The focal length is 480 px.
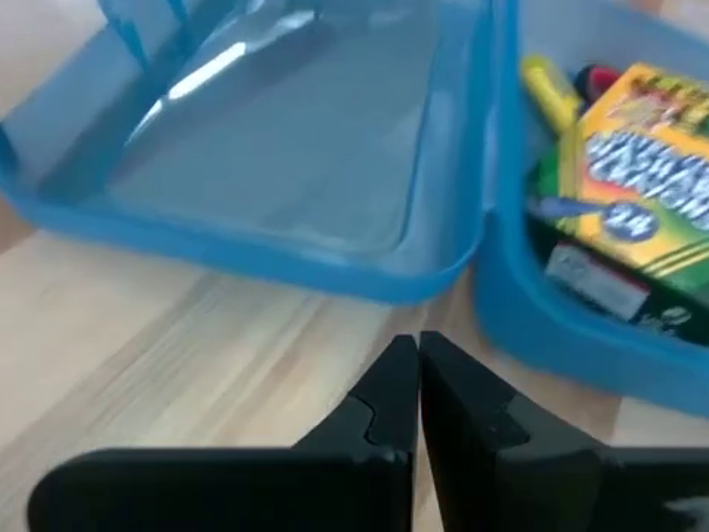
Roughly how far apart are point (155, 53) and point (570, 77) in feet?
0.701

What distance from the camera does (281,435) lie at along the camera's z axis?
13.0 centimetres

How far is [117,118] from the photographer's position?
177 millimetres

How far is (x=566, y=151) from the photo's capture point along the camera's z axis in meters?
0.161

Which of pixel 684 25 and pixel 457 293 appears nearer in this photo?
pixel 457 293

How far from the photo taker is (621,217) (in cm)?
13.9

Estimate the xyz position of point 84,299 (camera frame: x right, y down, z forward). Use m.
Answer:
(-0.077, 0.010, 0.139)

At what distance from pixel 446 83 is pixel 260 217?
0.135m

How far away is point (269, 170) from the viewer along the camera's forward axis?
183 millimetres

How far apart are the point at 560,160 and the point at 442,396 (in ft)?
0.363

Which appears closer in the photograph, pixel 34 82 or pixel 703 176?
pixel 703 176

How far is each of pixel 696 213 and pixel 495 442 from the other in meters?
0.122

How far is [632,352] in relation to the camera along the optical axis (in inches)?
4.91

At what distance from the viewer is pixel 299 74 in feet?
0.731

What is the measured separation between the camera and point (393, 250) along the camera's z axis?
171mm

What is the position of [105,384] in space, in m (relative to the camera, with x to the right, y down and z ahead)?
(-0.065, 0.031, 0.127)

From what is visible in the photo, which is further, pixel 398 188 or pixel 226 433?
pixel 398 188
